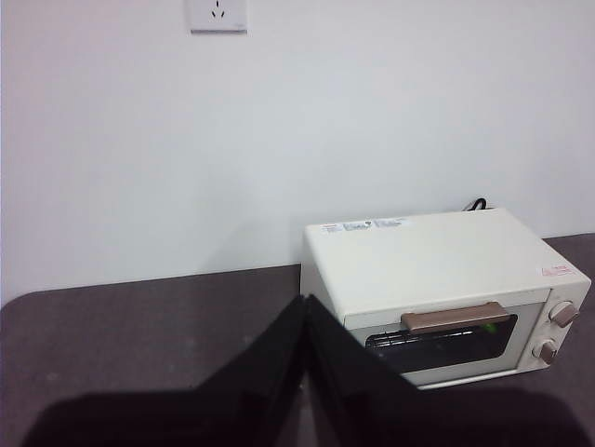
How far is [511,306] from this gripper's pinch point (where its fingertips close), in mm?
535

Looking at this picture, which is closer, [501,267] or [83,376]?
[501,267]

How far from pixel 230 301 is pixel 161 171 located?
0.910ft

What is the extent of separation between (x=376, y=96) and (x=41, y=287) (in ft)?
2.456

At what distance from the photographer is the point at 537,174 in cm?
94.7

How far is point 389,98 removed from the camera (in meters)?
0.786

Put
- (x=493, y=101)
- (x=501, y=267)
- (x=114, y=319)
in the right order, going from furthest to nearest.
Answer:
(x=493, y=101), (x=114, y=319), (x=501, y=267)

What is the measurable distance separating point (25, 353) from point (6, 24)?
513mm

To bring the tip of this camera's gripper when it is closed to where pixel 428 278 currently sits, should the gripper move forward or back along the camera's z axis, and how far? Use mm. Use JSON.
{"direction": "forward", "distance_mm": 445}

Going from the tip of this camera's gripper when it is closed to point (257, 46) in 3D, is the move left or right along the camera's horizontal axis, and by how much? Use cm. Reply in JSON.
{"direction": "left", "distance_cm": 7.9}

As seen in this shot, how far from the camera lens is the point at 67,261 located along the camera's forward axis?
0.823m

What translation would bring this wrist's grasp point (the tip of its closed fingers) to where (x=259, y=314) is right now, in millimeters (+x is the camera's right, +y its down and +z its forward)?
(-86, 141, 674)

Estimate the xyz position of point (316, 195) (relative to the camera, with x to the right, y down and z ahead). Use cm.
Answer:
(2.4, -5.9, 86.0)

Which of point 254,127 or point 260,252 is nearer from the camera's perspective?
point 254,127

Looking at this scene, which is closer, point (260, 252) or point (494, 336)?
point (494, 336)

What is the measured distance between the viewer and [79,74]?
0.666 meters

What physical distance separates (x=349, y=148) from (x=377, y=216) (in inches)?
7.05

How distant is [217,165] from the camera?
2.573 ft

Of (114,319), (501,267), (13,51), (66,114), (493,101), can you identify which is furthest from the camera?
(493,101)

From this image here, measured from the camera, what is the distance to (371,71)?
0.754m

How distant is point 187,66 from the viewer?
0.690m

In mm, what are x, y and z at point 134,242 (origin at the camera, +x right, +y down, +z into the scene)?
(-334, 36, 832)

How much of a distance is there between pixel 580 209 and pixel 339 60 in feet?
2.367

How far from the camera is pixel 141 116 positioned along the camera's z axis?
716 mm

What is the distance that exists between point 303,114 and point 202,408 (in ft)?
2.452

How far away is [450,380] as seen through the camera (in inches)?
25.22

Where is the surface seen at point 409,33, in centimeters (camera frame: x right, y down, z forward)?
(18.1, -33.0, 73.3)
